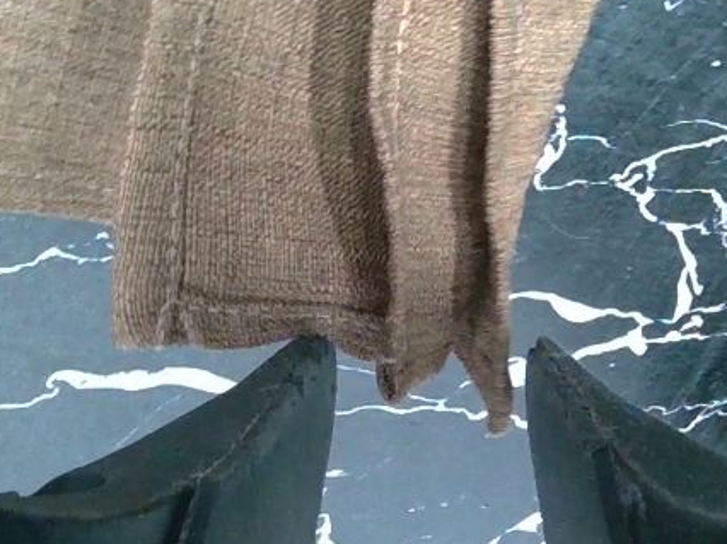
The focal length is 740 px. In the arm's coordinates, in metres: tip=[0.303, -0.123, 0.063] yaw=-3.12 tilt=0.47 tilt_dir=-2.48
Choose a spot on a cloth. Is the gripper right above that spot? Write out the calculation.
Cloth: pixel (214, 43)
Going straight down, the gripper lands at: (426, 343)
Error right in the picture ≈ -0.030 m
Error up in the picture ≈ 0.060 m
Picture right, in the arm's axes = (cos(yaw), sin(yaw)) = (cos(-3.12), sin(-3.12)) = (-1.000, -0.022)
Picture up, in the arm's axes = (-sin(yaw), cos(yaw)) = (0.022, -1.000)
Move = error right · picture right + error up · picture up = -0.030 · (-1.000, -0.022) + 0.060 · (0.022, -1.000) = (0.031, -0.059) m
Goal = tip + move = (0.303, -0.123) + (0.031, -0.059) = (0.334, -0.182) m
Length of the move = √(0.031² + (-0.059)²) = 0.067 m
Lined up (within 0.02 m)? 0.067 ≥ 0.02, so no
